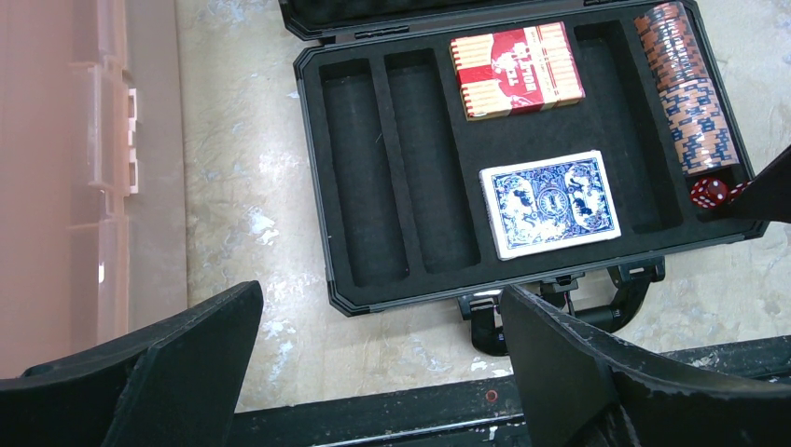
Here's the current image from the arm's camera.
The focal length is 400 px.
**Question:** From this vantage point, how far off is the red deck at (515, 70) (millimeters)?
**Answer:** approx. 304 mm

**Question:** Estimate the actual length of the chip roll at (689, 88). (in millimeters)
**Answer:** approx. 68 mm

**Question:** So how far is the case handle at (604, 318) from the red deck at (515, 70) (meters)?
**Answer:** approx. 0.205 m

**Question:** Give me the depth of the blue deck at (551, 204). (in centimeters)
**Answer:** approx. 28.9 cm

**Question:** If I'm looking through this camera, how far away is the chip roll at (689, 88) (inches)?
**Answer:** approx. 11.8 in

